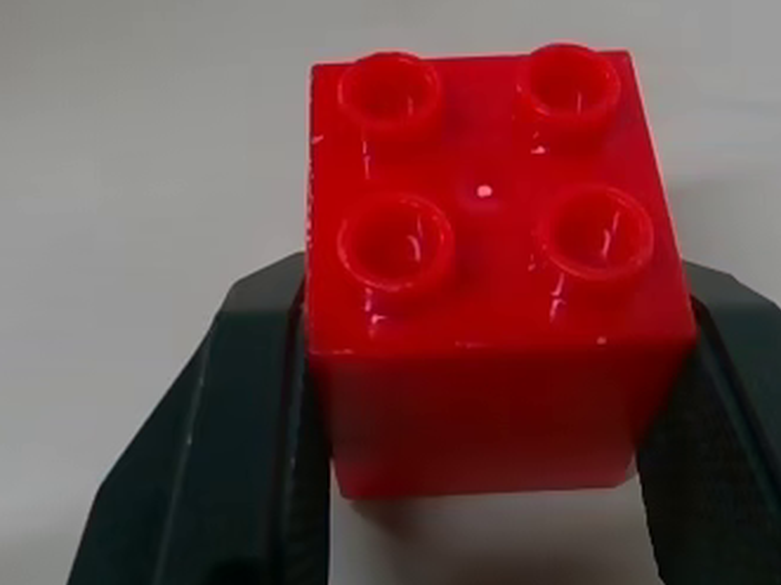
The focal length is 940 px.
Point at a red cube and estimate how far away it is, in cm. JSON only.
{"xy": [501, 331], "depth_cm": 7.2}
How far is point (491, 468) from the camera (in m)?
0.089
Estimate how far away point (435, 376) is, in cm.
7.4
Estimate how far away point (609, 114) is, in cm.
7.9
